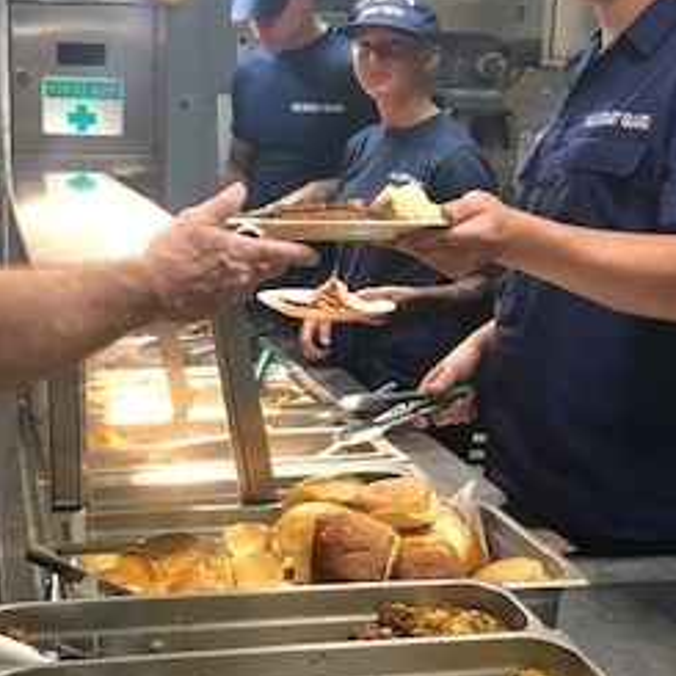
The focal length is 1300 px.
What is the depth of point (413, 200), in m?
2.30
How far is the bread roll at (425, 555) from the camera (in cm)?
185.2
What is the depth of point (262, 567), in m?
1.91
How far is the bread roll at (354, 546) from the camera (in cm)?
183.8
